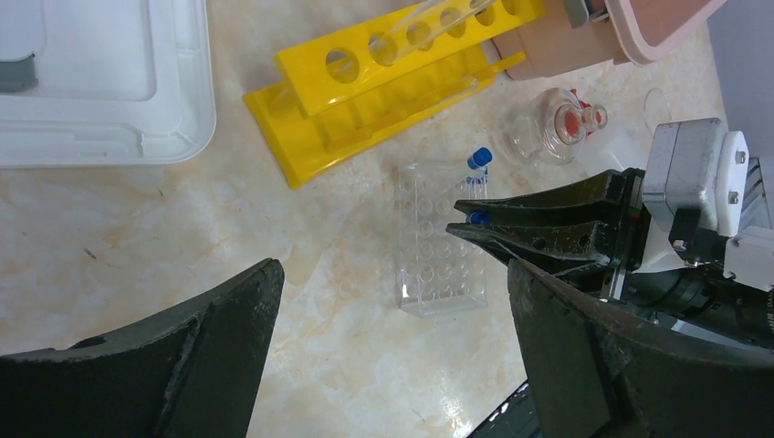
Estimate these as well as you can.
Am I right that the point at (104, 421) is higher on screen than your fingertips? No.
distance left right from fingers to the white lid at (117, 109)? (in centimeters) 17.6 cm left.
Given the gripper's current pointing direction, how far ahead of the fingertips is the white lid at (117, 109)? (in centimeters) 13.2 cm.
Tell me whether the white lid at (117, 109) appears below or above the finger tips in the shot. Above.
